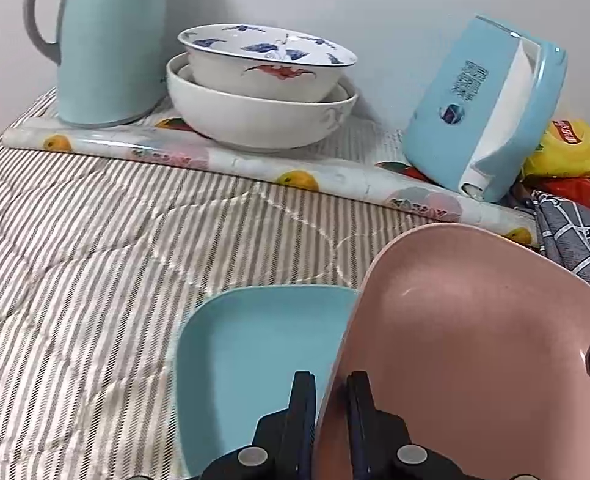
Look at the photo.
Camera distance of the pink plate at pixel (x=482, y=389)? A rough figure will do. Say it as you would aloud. five inches
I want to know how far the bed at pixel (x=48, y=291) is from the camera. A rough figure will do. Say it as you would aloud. nine inches
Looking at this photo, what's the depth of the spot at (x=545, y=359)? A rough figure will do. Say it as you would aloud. six inches
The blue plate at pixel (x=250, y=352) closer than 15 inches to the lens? yep
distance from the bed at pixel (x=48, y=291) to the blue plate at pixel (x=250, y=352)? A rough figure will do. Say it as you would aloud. six inches
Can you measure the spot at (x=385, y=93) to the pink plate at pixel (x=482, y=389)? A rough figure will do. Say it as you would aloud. seventeen inches
